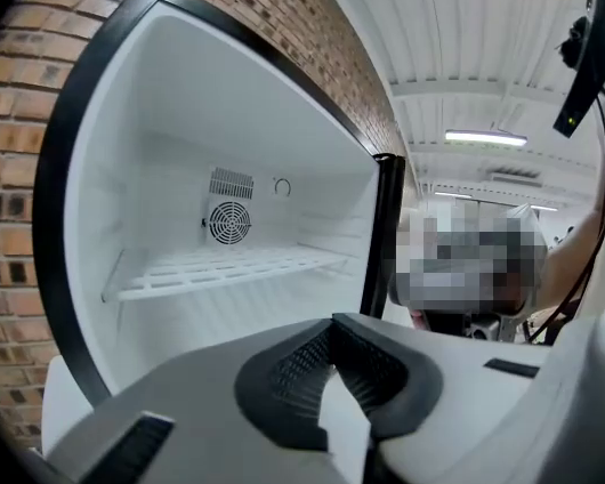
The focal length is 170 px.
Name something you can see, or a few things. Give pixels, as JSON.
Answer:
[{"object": "wire shelf", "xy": [226, 269]}]

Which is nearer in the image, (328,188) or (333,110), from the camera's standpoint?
(333,110)

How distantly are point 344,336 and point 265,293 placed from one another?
362 mm

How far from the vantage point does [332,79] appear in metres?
0.627

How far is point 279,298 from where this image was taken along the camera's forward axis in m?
0.460

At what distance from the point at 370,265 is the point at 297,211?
219 mm

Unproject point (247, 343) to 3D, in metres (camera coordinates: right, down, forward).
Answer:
(-0.028, 0.049, 0.077)

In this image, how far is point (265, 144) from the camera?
0.243 meters

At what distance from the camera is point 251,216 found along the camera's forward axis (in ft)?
1.160

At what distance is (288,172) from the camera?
37.4 centimetres

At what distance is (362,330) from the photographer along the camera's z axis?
0.080m

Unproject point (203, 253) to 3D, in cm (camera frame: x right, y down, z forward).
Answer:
(-15.9, 2.0, 26.5)

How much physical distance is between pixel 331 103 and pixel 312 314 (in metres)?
0.417

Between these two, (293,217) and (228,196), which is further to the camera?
(293,217)

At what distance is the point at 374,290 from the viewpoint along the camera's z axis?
1.068 ft

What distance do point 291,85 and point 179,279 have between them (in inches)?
8.42

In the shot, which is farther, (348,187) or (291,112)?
(348,187)

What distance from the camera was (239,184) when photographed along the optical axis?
318 millimetres
